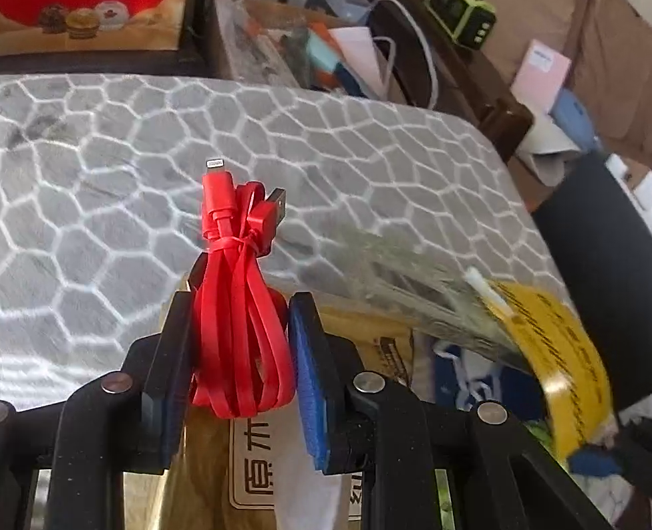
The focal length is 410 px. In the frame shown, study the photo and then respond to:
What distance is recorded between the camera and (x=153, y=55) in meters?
0.55

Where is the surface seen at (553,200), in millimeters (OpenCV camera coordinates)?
(246, -56, 390)

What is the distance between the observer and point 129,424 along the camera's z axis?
7.1 centimetres

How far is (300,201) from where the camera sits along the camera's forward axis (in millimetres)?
249

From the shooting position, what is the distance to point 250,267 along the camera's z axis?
12.6cm

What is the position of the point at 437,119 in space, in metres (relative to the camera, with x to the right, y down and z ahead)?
(0.111, -0.133, 0.369)

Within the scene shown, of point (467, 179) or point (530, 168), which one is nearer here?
point (467, 179)

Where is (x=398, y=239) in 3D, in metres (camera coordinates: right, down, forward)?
(0.047, -0.015, 0.264)

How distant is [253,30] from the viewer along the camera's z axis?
0.62 metres

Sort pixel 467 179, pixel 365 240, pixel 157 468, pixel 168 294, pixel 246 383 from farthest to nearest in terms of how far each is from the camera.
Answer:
pixel 467 179 → pixel 365 240 → pixel 168 294 → pixel 246 383 → pixel 157 468

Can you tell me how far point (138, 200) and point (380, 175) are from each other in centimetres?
16.7

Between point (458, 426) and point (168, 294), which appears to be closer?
point (458, 426)

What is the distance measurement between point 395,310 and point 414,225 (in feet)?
0.24

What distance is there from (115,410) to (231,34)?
0.64 m

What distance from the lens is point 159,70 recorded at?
0.54 m

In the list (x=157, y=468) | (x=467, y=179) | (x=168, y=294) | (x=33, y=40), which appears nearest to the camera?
(x=157, y=468)

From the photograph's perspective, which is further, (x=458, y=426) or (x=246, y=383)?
(x=246, y=383)

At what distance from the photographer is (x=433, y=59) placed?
620mm

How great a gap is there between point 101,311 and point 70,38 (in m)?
0.54

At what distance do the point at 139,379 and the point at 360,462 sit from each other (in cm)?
4.8

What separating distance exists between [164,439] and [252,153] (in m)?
0.21

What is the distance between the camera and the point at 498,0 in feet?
2.52

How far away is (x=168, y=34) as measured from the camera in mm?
541
